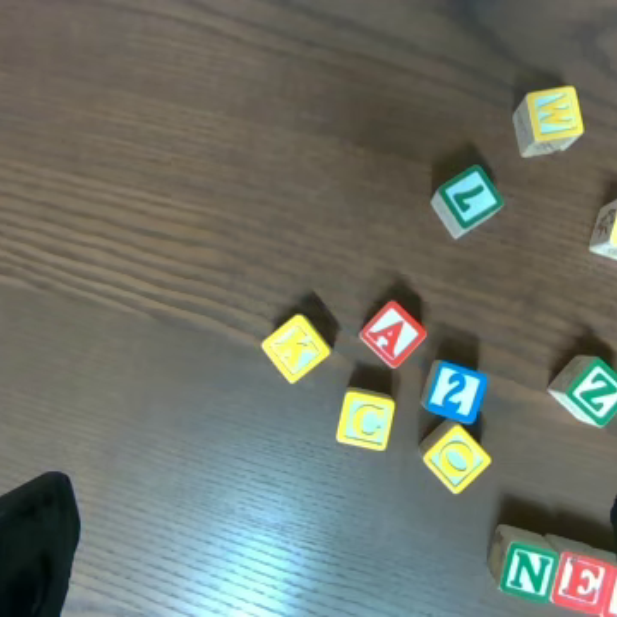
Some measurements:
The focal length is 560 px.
How far do I need to slide sideways to line up with the yellow cube near x=295, y=348?
Answer:
The horizontal offset in the image from the tool tip to the yellow cube near x=295, y=348 is 2.6 cm to the left.
Measure how far the yellow block near x=456, y=460 is from the gripper's fingertips.
Answer:
From the end effector fingertips to the yellow block near x=456, y=460 it is 24.2 cm.
